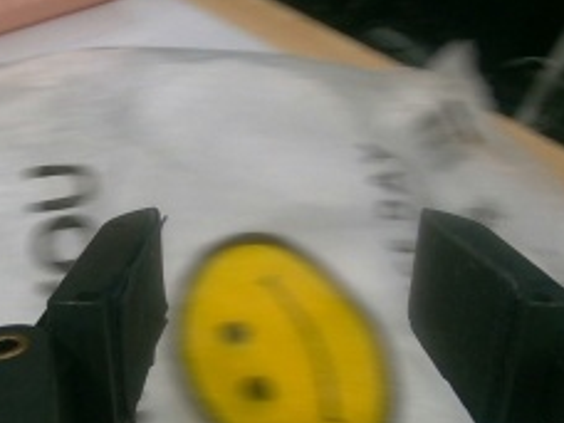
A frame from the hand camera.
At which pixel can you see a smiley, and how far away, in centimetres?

(x=285, y=352), 23.2 cm

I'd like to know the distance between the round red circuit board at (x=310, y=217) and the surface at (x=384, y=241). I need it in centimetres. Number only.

Not in this picture

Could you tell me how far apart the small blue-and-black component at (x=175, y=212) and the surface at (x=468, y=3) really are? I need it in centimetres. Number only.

Not in view

